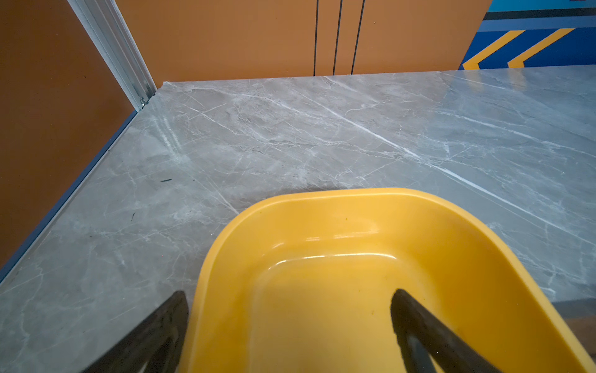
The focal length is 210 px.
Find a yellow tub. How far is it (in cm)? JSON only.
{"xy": [309, 262], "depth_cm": 17.5}
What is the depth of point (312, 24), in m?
0.35
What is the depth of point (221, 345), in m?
0.12
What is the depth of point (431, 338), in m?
0.07
